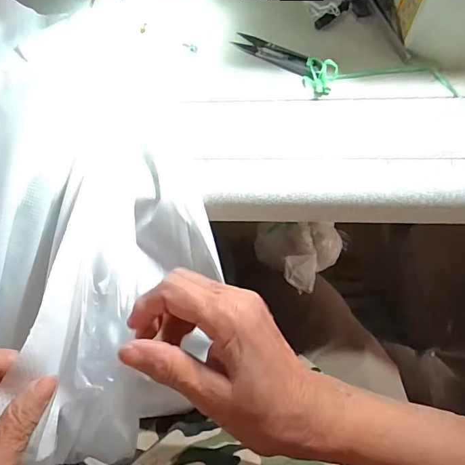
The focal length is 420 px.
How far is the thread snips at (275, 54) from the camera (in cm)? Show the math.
Endpoints: (231, 41), (310, 72)
Actual span ≈ 8.2 cm
Apparent span = √((310 - 231)² + (72 - 41)²) = 85 px
Distance from the camera = focal length × actual span / apparent span = 420 × 8.2 / 85 = 40.5 cm
